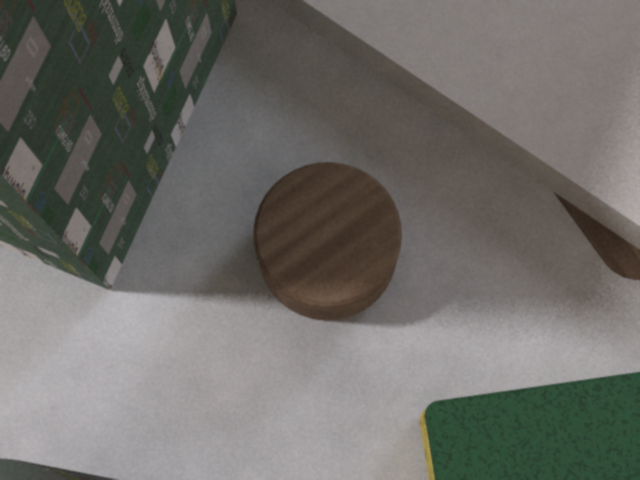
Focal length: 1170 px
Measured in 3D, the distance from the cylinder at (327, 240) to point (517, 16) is 3.5 inches.
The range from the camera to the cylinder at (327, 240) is 12.4 inches.
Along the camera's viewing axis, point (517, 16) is 13.3 inches out.
